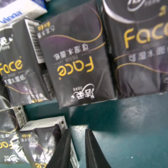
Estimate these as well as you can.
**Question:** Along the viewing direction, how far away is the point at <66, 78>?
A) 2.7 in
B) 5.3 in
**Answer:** A

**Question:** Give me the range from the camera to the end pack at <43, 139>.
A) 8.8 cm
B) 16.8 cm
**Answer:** A

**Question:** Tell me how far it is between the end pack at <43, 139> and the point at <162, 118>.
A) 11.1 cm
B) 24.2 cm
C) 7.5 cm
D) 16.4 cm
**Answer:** A

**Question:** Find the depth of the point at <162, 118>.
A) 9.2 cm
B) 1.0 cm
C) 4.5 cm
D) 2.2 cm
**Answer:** A

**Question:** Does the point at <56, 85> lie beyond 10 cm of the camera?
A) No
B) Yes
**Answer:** A

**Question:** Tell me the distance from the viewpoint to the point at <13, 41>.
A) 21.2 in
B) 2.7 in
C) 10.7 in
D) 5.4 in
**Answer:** B

